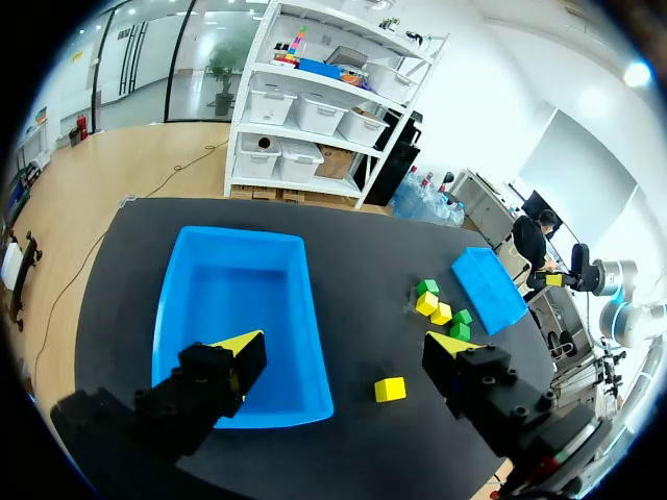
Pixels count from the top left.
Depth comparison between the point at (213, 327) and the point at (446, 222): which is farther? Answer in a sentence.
Comparing the point at (446, 222) and the point at (213, 327), the more distant object is the point at (446, 222).

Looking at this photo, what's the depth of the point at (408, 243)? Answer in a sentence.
Judging by eye, the point at (408, 243) is 52.6 cm from the camera.

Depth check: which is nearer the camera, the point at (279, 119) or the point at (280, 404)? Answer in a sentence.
Between the point at (279, 119) and the point at (280, 404), the one that comes first in depth is the point at (280, 404).

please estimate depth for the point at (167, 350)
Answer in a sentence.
The scene depth at the point at (167, 350) is 15.1 cm.

